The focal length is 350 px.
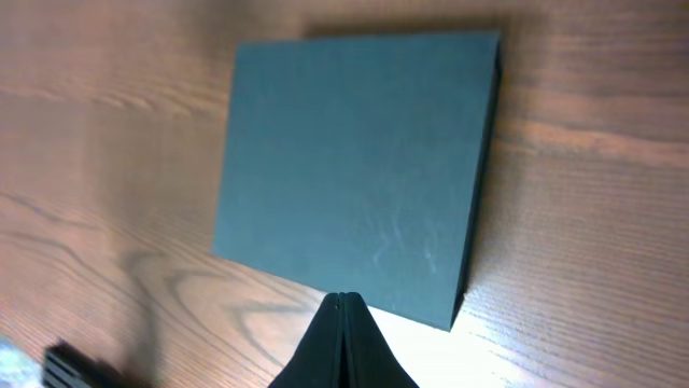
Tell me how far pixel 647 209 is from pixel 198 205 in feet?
1.368

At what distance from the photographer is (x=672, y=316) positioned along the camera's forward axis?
229mm

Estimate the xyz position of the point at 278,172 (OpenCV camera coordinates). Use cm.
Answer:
(-4.8, -1.5, 26.5)

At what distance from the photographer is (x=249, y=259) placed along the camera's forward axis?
27.7 centimetres

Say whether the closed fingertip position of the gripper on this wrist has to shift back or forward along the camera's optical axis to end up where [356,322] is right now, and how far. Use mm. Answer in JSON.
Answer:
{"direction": "back", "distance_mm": 18}

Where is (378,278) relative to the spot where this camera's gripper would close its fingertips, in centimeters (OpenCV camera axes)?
(2.5, 2.2, 13.7)

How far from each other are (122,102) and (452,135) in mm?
460

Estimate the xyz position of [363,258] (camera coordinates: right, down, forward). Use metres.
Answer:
(0.015, 0.044, 0.236)

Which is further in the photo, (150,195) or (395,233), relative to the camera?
(150,195)

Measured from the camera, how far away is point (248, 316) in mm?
383

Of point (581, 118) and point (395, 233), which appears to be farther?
point (581, 118)

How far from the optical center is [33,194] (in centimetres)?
57.6

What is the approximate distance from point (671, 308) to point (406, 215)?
18.7cm

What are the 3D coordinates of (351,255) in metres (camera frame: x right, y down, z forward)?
(0.007, 0.043, 0.239)

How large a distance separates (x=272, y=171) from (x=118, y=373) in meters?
0.434

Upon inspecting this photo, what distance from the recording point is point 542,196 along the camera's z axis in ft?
0.857

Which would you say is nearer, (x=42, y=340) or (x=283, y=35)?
(x=283, y=35)

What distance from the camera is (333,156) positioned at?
0.245 metres

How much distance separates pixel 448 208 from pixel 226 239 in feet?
0.586

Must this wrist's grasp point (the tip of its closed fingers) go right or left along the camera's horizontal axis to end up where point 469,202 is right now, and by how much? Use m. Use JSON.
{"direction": "right", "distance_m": 0.077}

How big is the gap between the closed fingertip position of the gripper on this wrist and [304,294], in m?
0.268

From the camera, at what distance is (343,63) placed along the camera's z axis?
23.9cm

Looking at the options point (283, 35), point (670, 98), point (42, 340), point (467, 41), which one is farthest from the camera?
point (42, 340)

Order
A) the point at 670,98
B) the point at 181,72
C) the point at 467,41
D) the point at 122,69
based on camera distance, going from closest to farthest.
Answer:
the point at 467,41 < the point at 670,98 < the point at 181,72 < the point at 122,69

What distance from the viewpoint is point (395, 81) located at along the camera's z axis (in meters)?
0.225

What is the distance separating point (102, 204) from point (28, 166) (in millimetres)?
213

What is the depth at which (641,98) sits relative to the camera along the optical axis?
0.235 meters
